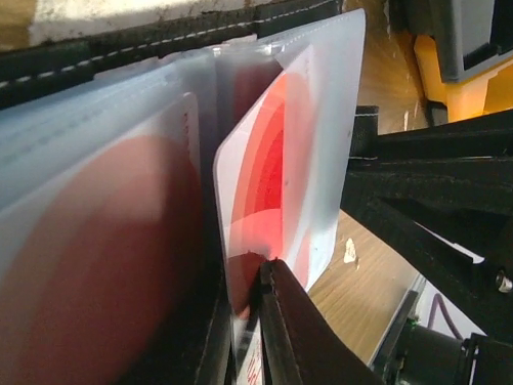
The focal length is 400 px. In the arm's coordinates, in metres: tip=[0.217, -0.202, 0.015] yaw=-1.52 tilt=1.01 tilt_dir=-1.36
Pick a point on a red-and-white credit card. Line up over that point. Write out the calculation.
Red-and-white credit card: at (290, 171)
Going straight down, the gripper lands at: (245, 287)
Error right in the picture ≈ 0.015 m
Error up in the picture ≈ 0.025 m
Picture right, in the arm's axes = (cos(yaw), sin(yaw)) = (cos(-1.52), sin(-1.52)) = (0.051, -0.999)
Picture up, in the arm's axes = (-sin(yaw), cos(yaw)) = (0.999, 0.051)
Move = error right · picture right + error up · picture up = 0.015 · (0.051, -0.999) + 0.025 · (0.999, 0.051) = (0.026, -0.014) m
New position = tip + move = (0.217, -0.202) + (0.026, -0.014) = (0.243, -0.216) m
Distance to move = √(0.026² + (-0.014)²) = 0.030 m
Already lined up (within 0.02 m)? 0.030 ≥ 0.02, so no
